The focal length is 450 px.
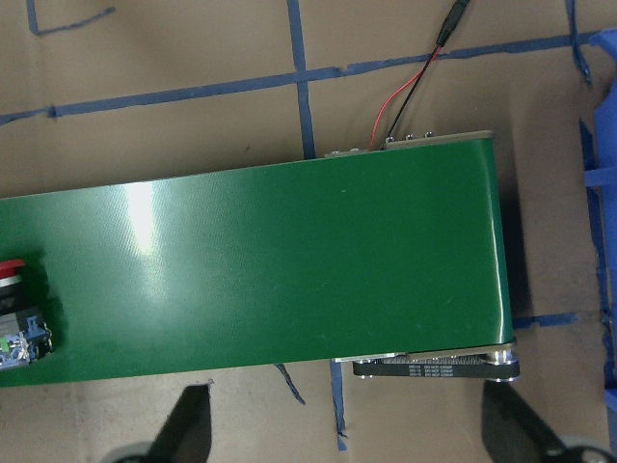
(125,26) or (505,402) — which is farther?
(125,26)

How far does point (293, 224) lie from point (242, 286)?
6.1 centimetres

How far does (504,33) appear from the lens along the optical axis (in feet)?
1.254

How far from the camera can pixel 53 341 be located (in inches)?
13.86

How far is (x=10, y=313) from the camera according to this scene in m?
0.331

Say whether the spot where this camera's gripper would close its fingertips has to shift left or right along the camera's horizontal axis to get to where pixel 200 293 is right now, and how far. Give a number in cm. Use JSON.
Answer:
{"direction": "left", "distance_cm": 9.6}

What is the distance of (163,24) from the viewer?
1.324ft

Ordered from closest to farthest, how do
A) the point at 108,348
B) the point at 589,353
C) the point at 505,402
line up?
the point at 505,402 → the point at 108,348 → the point at 589,353

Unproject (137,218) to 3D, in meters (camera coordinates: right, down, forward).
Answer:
(-0.132, -0.010, 0.342)

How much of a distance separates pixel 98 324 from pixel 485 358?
294mm

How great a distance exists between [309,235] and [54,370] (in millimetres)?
229

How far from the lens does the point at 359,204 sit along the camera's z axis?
12.98 inches

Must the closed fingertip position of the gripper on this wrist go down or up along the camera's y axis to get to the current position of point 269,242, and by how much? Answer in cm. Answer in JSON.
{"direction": "up", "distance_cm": 4.9}

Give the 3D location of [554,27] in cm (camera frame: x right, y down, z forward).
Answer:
(20.8, -17.4, 37.9)

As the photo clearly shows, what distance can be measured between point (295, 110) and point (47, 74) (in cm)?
23.3

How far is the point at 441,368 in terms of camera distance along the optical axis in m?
0.337

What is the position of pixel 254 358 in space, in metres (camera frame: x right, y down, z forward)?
(-0.042, 0.096, 0.339)

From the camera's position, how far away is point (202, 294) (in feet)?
1.120

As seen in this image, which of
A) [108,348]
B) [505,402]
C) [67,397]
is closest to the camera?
[505,402]

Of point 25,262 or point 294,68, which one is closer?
point 25,262

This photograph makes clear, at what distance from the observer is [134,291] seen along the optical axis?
34.5 centimetres

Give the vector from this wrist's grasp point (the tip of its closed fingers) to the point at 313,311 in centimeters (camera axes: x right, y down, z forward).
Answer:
(-0.9, 0.2, 17.5)

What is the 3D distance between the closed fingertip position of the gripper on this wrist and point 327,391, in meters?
0.263

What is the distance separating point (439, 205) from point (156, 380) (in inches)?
11.84

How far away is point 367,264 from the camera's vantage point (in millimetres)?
331

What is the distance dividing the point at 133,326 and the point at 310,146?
209mm

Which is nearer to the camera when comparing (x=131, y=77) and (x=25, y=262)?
(x=25, y=262)
